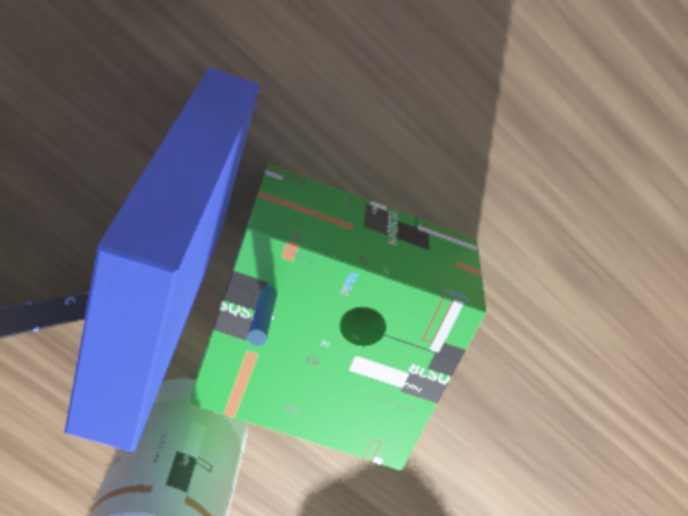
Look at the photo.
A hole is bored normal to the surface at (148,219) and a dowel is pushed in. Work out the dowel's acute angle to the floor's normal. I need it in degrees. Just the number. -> 90
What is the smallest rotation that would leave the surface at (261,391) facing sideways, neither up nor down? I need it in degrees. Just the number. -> 90
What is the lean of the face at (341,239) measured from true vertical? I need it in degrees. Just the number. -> 0
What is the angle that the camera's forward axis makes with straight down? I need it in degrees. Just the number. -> 28
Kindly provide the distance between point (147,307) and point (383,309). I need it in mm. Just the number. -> 104
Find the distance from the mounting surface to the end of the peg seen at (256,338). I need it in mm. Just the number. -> 26
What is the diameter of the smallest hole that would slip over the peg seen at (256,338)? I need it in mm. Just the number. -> 6
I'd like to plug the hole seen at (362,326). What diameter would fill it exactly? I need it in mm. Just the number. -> 15
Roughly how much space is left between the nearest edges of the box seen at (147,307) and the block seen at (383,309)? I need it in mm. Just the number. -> 9
